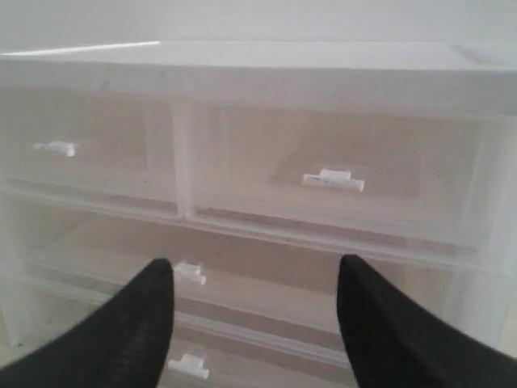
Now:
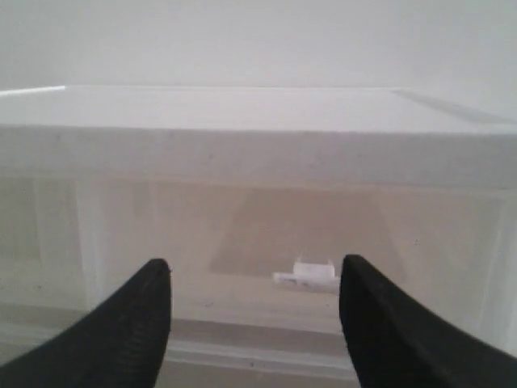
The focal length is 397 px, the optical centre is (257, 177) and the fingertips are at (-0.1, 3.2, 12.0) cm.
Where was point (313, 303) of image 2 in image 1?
[334, 202]
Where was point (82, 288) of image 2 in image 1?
[175, 185]
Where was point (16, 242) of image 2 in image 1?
[130, 150]
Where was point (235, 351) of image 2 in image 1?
[277, 233]
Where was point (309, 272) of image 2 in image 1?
[331, 174]
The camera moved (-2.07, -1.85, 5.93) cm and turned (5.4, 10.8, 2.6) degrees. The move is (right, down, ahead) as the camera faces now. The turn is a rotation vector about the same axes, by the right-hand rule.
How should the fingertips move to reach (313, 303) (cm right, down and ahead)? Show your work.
In image 1: (334, 202)
Lens distortion: small
Without the rotation = (334, 202) rotated by (-5.4, -10.8, -2.6) degrees = (260, 237)
Shift in y = 237 − 303 = -66 px
Pixels from centre = 237 − 177 = 60 px
Depth = (focal length × move down − pixels from centre × move ahead) ÷ shift = (397 × (-1.85) − 60 × 5.93) ÷ (-66) = (-734.45 − 355.8) ÷ (-66) = -1090.25 ÷ (-66) = 16.5 cm
Right of the camera = (x − centre x) × depth ÷ focal length = (313 − 257) × 16.5 ÷ 397 = 2.3 cm
Down from the camera = (y − centre y) × depth ÷ focal length = (303 − 177) × 16.5 ÷ 397 = 5.2 cm
From the fingertips = (right, down, depth) − fingertips = (2.3, 5.2, 16.5) − (-0.1, 3.2, 12.0) = (2.4, 2.0, 4.5) cm
If I closed now, would that point be between the fingertips? no
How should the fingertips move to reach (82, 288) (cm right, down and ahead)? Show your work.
In image 1: (175, 185)
Lens distortion: small
Without the rotation = (175, 185) rotated by (-5.4, -10.8, -2.6) degrees = (93, 230)
Shift in y = 230 − 288 = -58 px
Pixels from centre = 230 − 177 = 53 px
Depth = (focal length × move down − pixels from centre × move ahead) ÷ shift = (397 × (-1.85) − 53 × 5.93) ÷ (-58) = (-734.45 − 314.29) ÷ (-58) = -1048.74 ÷ (-58) = 18.1 cm
Right of the camera = (x − centre x) × depth ÷ focal length = (82 − 257) × 18.1 ÷ 397 = -8.0 cm
Down from the camera = (y − centre y) × depth ÷ focal length = (288 − 177) × 18.1 ÷ 397 = 5.1 cm
From the fingertips = (right, down, depth) − fingertips = (-8.0, 5.1, 18.1) − (-0.1, 3.2, 12.0) = (-7.9, 1.9, 6.1) cm
If I closed now, would that point be between the fingertips? no
